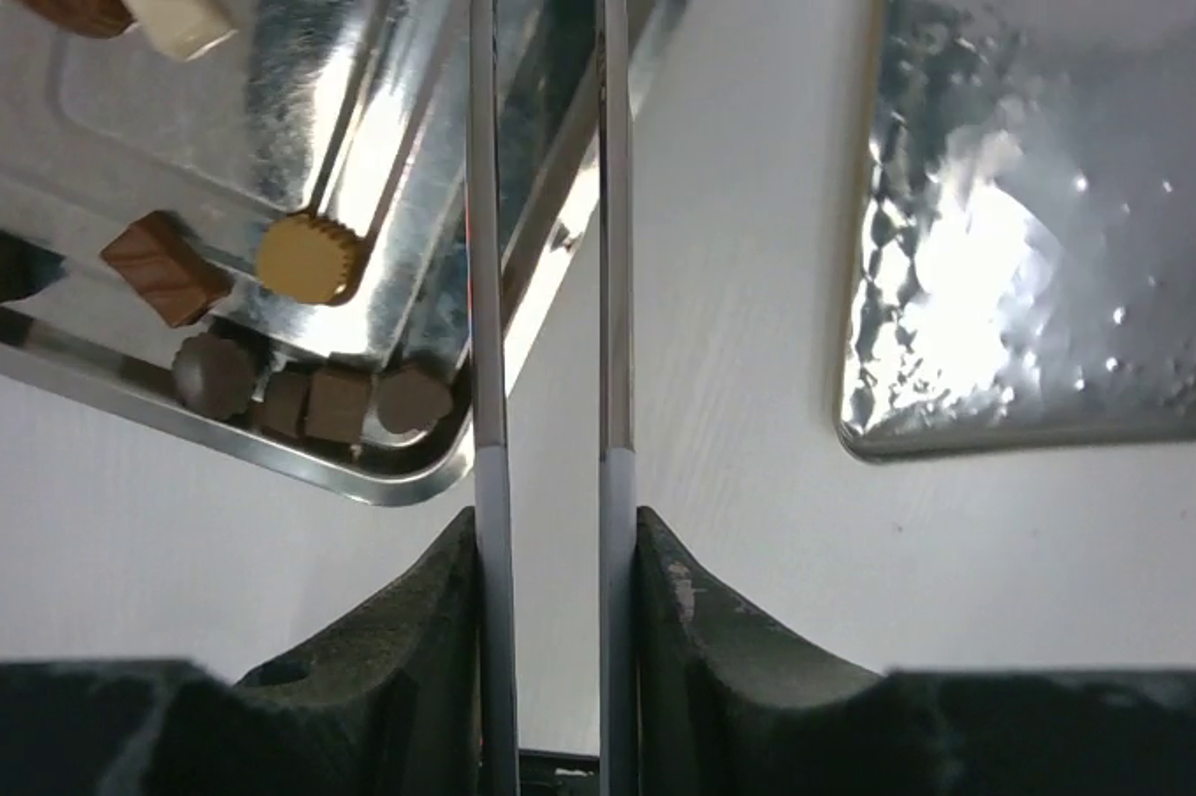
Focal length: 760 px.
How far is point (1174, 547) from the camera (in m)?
0.34
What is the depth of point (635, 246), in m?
0.27
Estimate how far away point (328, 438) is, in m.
0.27
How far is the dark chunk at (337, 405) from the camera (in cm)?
27.1
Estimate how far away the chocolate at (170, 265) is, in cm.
23.8
